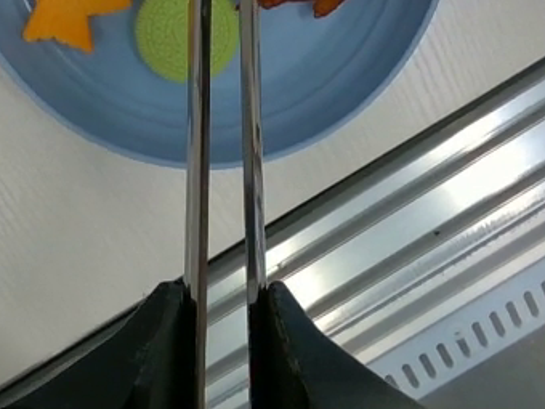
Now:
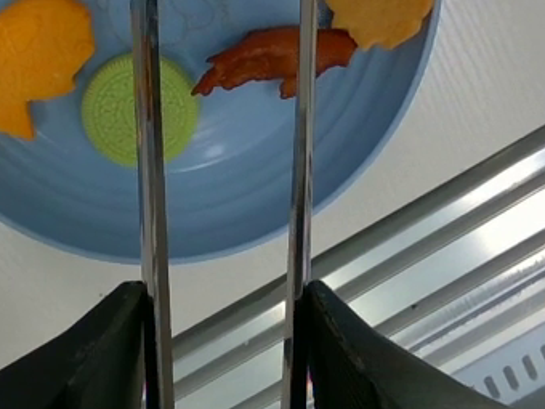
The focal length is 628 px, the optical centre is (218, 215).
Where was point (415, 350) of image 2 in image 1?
[439, 273]
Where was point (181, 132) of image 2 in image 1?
[225, 47]
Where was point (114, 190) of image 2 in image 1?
[162, 104]
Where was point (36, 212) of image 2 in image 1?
[93, 119]
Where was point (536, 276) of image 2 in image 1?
out of view
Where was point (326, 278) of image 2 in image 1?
[354, 199]
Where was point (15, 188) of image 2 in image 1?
[74, 97]
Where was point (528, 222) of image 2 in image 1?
[541, 146]
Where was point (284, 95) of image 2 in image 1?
[317, 14]
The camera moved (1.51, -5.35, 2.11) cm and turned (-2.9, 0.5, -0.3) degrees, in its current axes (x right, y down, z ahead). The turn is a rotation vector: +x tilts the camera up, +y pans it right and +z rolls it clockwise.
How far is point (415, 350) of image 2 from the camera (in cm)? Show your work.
Match in image 1: (439, 273)
Lens distortion: small
Without the rotation = (439, 273) rotated by (2.9, -0.5, 0.3) degrees = (432, 242)
Disparity in y = 242 - 350 = -108 px
Pixels from centre = 242 - 215 = 27 px
Depth = (focal length · move down - pixels from centre · move ahead) / disparity = (628 · (-5.35) - 27 · 2.11) / (-108) = (-3359.8 - 56.97) / (-108) = -3416.77 / (-108) = 31.6 cm
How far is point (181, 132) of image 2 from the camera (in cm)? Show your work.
Match in image 1: (225, 47)
Lens distortion: small
Without the rotation = (225, 47) rotated by (2.9, -0.5, 0.3) degrees = (221, 12)
Disparity in y = 12 - 132 = -120 px
Pixels from centre = 12 - 215 = -203 px
Depth = (focal length · move down - pixels from centre · move ahead) / disparity = (628 · (-5.35) - (-203) · 2.11) / (-120) = (-3359.8 - (-428.33)) / (-120) = -2931.47 / (-120) = 24.4 cm
